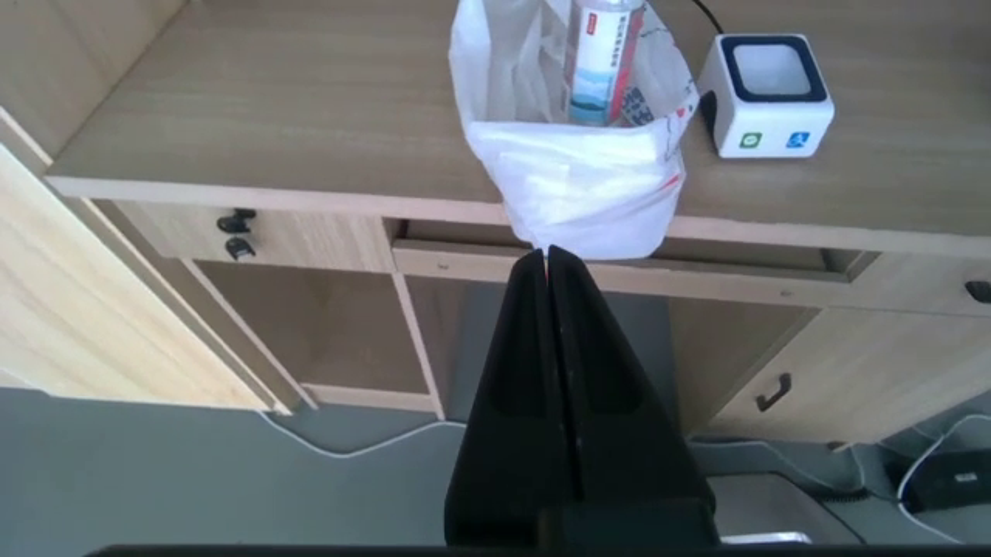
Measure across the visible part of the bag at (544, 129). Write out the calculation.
Actual size ≈ 16.3 cm
Opposite edges: (463, 129), (683, 129)
Size in pixels = 683 - 463 = 220 px
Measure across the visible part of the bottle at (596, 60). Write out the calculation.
Actual size ≈ 4.9 cm
Opposite edges: (566, 57), (631, 65)
Size in pixels = √((631 - 566)² + (65 - 57)²) = 65 px
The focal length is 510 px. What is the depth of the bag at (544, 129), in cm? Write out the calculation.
Distance from the camera = focal length × actual size / size in pixels = 510 × 16.3 / 220 = 37.8 cm
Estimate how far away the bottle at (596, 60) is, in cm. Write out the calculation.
Distance from the camera = focal length × actual size / size in pixels = 510 × 4.9 / 65 = 38.4 cm
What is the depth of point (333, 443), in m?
0.988
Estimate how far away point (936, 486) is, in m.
0.906
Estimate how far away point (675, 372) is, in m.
1.051
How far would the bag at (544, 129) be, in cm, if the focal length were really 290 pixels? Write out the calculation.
Distance from the camera = focal length × actual size / size in pixels = 290 × 16.3 / 220 = 21.5 cm
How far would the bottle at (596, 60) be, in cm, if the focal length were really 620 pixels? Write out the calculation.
Distance from the camera = focal length × actual size / size in pixels = 620 × 4.9 / 65 = 46.7 cm
